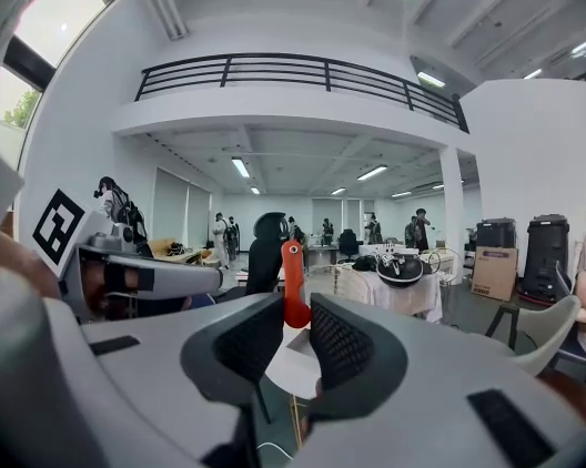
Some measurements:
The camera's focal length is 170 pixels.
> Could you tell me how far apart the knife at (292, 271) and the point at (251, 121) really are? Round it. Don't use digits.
two hundred twenty-four centimetres
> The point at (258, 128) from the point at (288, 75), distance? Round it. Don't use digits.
ninety-four centimetres
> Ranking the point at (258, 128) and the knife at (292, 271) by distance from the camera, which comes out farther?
the point at (258, 128)
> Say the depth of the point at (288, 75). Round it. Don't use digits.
one hundred eighty-one centimetres
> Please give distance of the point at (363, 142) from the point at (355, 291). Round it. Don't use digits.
two hundred thirty-eight centimetres
